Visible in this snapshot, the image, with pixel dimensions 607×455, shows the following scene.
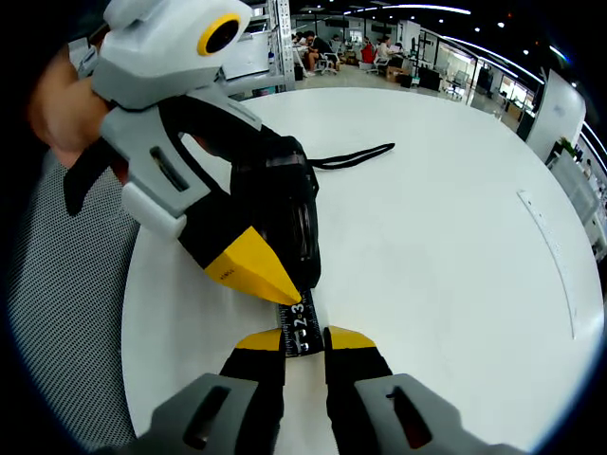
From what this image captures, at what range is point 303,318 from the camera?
0.116 m

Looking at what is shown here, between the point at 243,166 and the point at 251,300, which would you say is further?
the point at 251,300

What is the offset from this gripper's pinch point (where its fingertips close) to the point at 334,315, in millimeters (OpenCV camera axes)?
(15, -6, 5)

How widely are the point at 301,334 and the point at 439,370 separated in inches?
4.26

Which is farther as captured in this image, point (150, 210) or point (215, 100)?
point (215, 100)

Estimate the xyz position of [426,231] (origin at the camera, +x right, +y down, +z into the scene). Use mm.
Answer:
(111, -3, 163)

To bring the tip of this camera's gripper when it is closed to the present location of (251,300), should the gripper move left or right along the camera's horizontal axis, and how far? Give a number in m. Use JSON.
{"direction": "left", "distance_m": 0.045}

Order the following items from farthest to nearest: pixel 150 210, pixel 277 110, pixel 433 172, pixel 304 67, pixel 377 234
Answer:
pixel 304 67, pixel 277 110, pixel 433 172, pixel 377 234, pixel 150 210

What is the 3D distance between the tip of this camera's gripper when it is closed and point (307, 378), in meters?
0.038

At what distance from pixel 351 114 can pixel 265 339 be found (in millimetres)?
361

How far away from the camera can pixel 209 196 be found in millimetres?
79

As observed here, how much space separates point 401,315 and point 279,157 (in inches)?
5.16

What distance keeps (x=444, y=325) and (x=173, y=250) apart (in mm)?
249

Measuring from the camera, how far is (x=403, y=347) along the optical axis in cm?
11.2

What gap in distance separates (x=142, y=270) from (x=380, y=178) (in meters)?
0.275

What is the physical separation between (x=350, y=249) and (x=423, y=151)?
207mm

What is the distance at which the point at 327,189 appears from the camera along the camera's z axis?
0.197 m

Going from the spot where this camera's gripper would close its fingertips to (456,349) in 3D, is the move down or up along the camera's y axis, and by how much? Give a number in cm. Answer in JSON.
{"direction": "down", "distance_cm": 2.6}

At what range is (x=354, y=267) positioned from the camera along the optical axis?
149 mm

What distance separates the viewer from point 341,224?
17.3 centimetres

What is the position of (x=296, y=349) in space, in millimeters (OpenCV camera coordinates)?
(-6, 68, 104)

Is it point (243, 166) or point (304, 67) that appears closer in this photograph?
point (243, 166)

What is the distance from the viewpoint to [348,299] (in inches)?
5.35

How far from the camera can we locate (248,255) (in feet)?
0.270

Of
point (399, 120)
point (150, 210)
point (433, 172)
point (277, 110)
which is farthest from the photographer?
point (277, 110)

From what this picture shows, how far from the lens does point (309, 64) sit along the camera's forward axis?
9.528 ft

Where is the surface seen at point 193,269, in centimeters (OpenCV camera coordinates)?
(-9.9, 3.1, 15.5)
